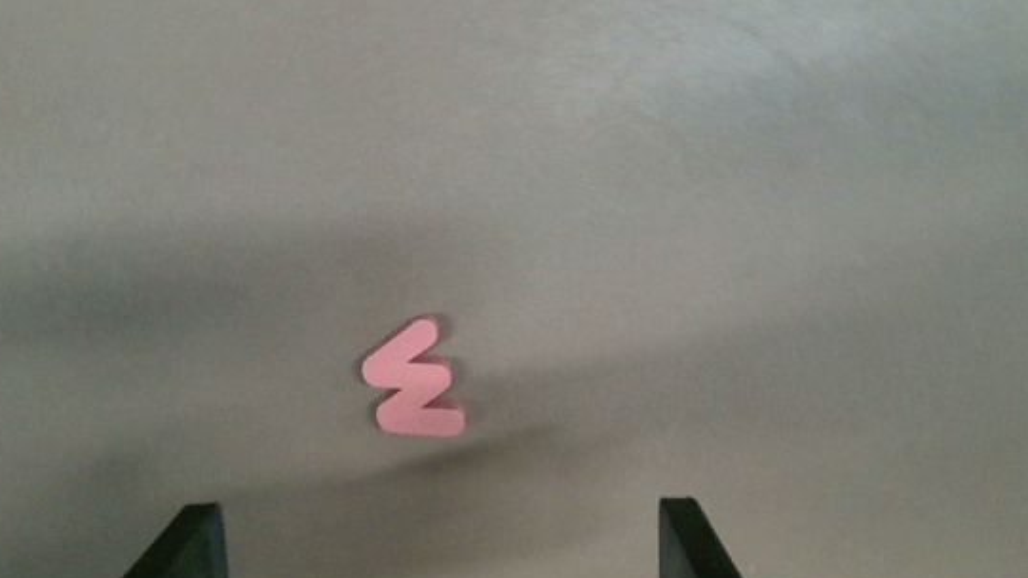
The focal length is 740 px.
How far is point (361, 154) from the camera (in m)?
0.21
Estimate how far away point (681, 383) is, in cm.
22.3
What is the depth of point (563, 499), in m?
0.23
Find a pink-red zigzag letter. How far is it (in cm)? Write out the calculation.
Position in the image: (415, 381)
Opposite edges: (395, 334), (424, 434)
Size in pixels = sqrt((424 - 395)**2 + (434 - 334)**2) = 104 px
True size ~ 3.1 cm
Depth = focal length * true size / size in pixels = 740 * 3.1 / 104 = 22.1 cm
